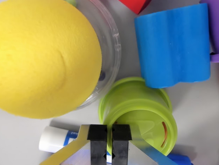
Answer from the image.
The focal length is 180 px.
(1) From where this photo was taken, how far away is the white tube located at (54, 138) in mm? Digits only.
Solution: 129
(2) Does the camera see the lobed blue block located at (174, 45) from a shorter distance than the yellow ball located at (42, 57)? (Y/N)
Solution: N
(3) What's the range from the camera to the spot at pixel (27, 158) in mm? Digits only.
Solution: 163
(4) Find which of the pale bin floor located at (196, 103) and the red block located at (135, 2) lies farther from the camera.
Solution: pale bin floor
(5) Compare the depth of the spot at pixel (108, 55) and the spot at pixel (10, 154); which is closer to the camera?
Solution: spot at pixel (108, 55)
